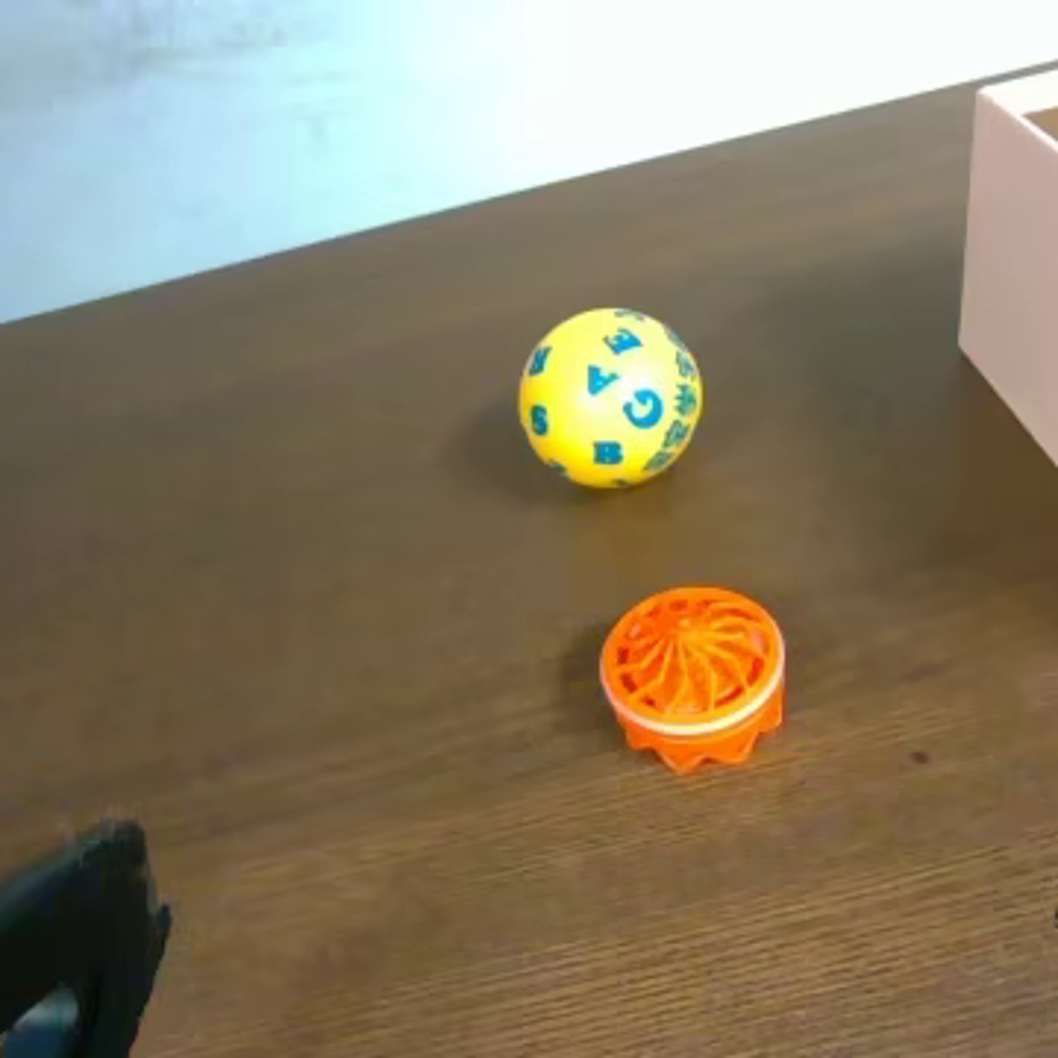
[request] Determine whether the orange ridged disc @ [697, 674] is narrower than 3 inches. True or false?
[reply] true
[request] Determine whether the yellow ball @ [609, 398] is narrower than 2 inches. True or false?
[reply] false
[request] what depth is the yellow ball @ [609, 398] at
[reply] I'd estimate 31.8 centimetres.
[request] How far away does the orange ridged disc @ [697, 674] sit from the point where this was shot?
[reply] Approximately 26.1 centimetres.
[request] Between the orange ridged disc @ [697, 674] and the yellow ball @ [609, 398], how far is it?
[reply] Somewhere around 10.4 centimetres.
